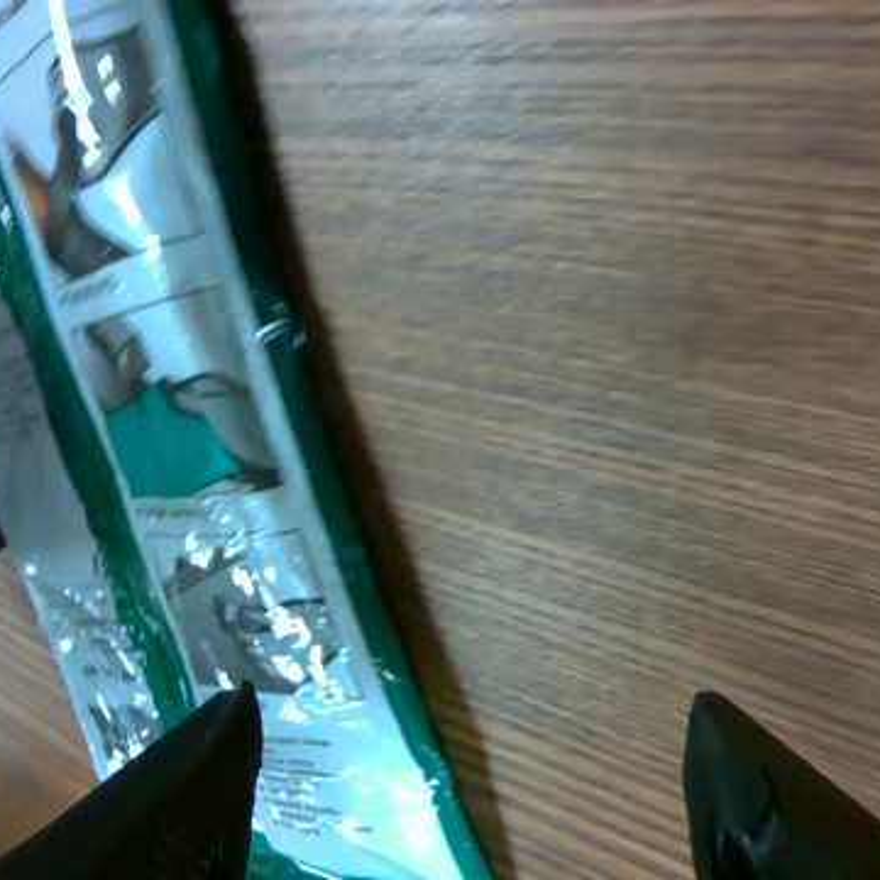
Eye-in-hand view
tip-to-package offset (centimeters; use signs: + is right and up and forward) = -8.3, 6.3, 9.1
